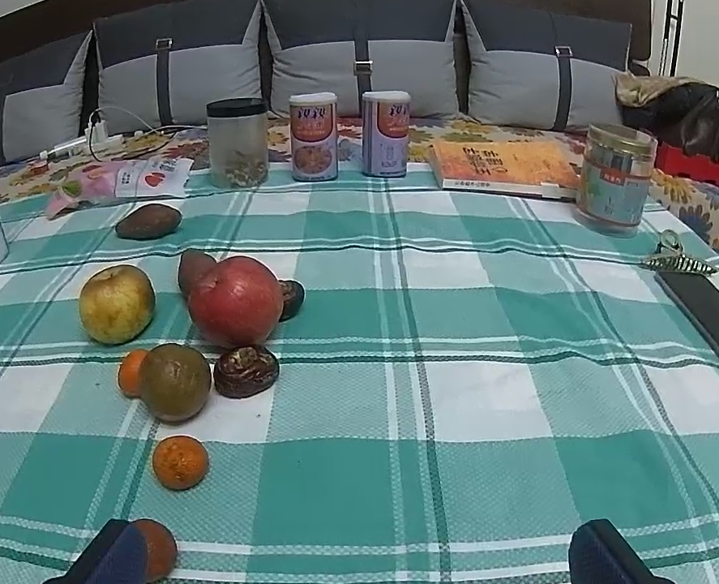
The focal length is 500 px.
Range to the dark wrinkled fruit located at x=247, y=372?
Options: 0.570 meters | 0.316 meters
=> 0.316 meters
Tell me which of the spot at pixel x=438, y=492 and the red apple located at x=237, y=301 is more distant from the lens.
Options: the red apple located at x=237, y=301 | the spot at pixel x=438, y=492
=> the red apple located at x=237, y=301
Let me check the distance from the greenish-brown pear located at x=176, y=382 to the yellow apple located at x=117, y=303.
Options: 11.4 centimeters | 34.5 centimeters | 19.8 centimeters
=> 11.4 centimeters
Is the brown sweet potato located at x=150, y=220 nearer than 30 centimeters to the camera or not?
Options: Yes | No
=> No
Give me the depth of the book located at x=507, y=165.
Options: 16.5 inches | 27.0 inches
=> 27.0 inches
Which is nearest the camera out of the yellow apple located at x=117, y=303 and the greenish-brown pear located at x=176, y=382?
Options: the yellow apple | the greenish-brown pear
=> the greenish-brown pear
